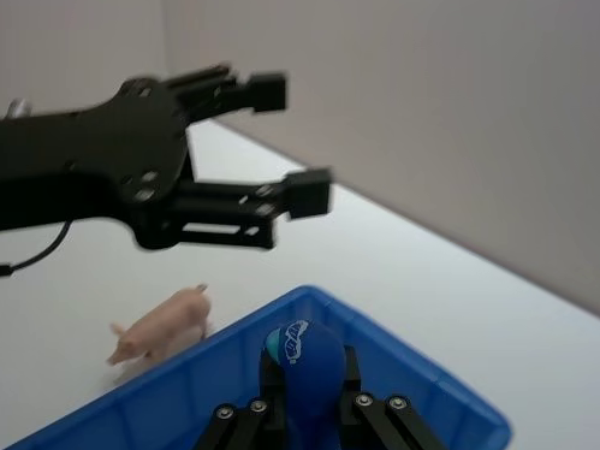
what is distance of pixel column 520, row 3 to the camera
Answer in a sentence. It's 0.431 m away.
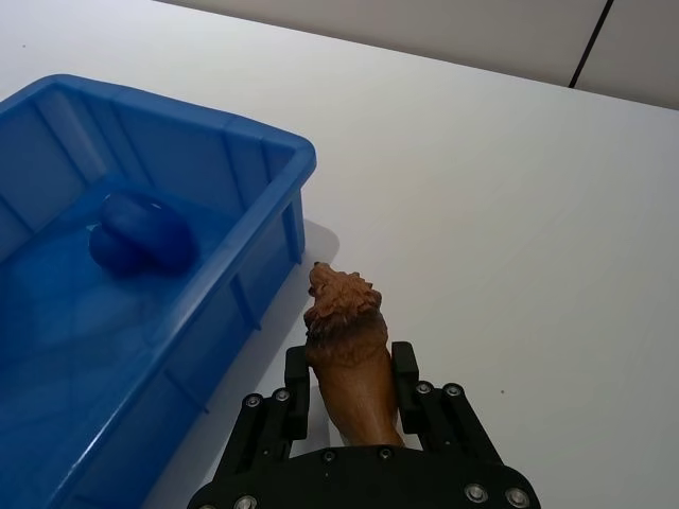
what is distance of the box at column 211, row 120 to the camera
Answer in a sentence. It's 0.212 m away.
